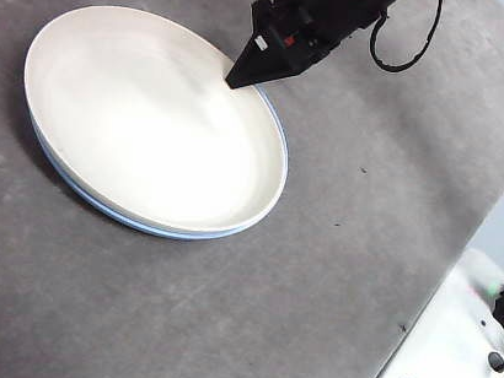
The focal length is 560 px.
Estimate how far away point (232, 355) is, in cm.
39.4
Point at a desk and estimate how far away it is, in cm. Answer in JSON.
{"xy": [246, 340], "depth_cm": 40.4}
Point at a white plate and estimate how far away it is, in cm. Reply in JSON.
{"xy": [153, 118], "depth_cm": 44.6}
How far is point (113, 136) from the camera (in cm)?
42.0
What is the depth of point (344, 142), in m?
0.551
